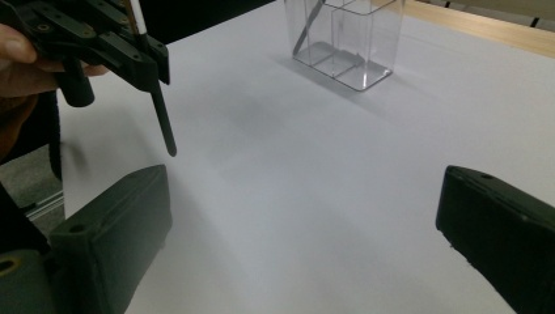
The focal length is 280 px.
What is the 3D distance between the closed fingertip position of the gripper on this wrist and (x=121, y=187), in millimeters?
65

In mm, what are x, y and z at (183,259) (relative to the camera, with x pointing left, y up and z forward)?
(69, -77, 212)

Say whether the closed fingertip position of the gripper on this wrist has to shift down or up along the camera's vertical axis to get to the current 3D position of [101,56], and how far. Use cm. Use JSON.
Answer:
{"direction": "up", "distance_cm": 6.9}

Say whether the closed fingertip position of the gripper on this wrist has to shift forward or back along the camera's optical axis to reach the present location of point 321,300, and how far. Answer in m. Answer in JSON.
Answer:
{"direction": "forward", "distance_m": 0.066}

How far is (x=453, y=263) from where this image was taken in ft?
0.591

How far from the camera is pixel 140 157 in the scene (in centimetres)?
29.8

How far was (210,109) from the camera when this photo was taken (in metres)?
0.337

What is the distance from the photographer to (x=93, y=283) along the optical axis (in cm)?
4.8

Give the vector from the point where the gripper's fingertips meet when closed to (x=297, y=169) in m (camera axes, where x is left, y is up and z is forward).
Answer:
(-0.010, -0.002, 0.142)

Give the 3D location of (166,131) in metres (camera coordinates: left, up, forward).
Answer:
(0.079, 0.019, 0.204)

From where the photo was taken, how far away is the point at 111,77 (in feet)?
1.432

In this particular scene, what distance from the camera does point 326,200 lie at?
0.227m

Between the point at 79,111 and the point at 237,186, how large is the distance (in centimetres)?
28.3

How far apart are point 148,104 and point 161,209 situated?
335 mm

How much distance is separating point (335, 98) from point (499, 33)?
0.272 meters

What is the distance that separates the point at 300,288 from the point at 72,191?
0.800 feet

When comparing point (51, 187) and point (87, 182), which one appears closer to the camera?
point (87, 182)

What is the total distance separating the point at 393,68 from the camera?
0.322 metres

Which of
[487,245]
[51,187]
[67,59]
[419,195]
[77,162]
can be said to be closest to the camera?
[487,245]

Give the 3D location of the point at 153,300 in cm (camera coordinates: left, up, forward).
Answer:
(8.5, -9.9, 19.4)

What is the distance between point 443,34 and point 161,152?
37.7cm

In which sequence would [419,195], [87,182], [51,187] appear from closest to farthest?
[419,195]
[87,182]
[51,187]

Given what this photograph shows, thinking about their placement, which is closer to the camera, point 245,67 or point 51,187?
point 245,67

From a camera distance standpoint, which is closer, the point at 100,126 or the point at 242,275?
the point at 242,275

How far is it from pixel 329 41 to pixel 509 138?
19.1 cm

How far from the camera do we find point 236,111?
0.325 meters

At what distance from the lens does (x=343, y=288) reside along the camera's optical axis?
0.181 meters
